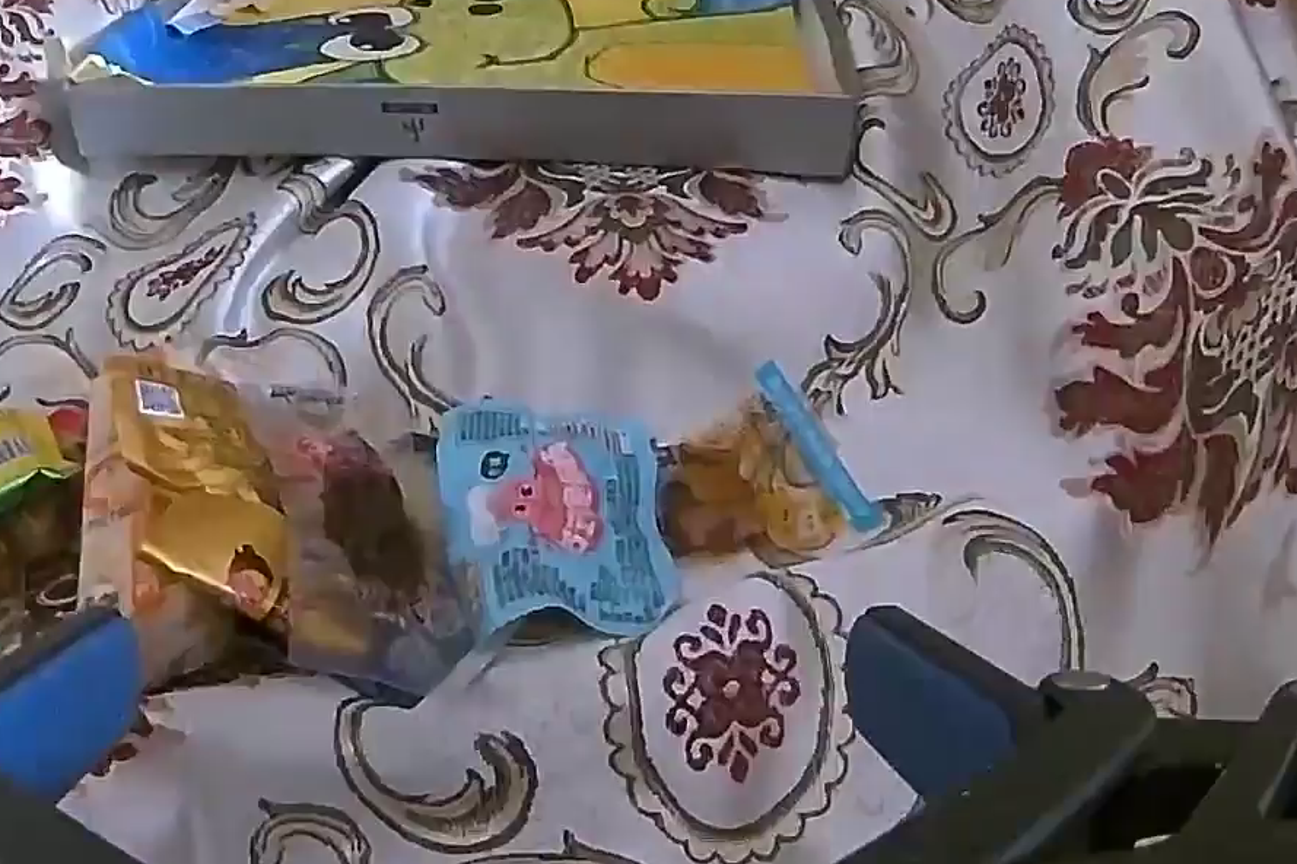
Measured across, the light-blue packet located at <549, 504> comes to 0.062 m.
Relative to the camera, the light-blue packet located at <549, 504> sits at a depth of 0.301 m.
